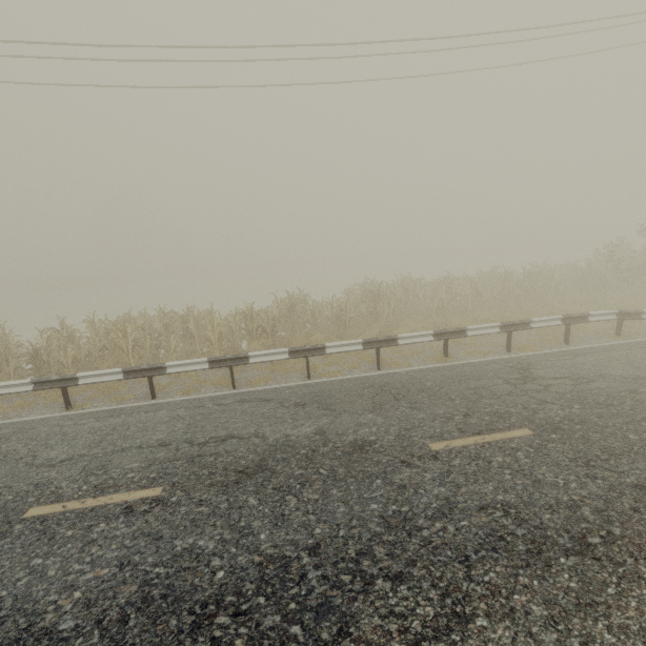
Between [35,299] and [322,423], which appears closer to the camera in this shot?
[322,423]

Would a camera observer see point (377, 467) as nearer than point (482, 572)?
No

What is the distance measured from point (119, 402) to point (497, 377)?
9392 mm

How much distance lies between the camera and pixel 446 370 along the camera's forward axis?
864 cm

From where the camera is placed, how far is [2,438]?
267 inches

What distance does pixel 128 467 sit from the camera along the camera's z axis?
5398mm

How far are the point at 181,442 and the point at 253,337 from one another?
605cm

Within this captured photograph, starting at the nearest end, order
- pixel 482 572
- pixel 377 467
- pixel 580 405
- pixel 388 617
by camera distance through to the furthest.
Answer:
pixel 388 617 → pixel 482 572 → pixel 377 467 → pixel 580 405

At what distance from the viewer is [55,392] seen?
9.09 metres

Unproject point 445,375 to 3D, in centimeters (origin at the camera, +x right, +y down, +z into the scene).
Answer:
(302, 130, 834)

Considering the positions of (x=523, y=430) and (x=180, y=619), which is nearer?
(x=180, y=619)

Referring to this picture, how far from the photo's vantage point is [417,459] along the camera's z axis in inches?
200

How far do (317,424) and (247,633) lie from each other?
3522 millimetres

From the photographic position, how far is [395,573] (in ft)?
11.1

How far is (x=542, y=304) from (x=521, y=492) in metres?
14.4

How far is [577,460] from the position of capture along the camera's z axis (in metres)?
4.83

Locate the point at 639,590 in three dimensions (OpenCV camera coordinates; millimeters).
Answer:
(2911, 2470, 3105)

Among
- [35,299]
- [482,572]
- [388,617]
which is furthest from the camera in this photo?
[35,299]

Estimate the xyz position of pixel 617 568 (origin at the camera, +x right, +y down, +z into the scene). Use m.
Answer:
(2.89, 2.42, 3.31)
